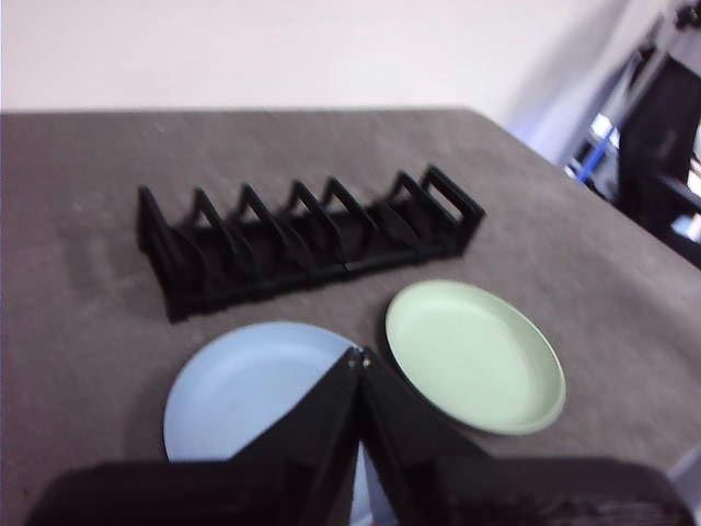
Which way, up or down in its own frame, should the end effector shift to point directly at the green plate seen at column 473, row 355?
down
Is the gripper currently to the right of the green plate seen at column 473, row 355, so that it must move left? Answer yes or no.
no
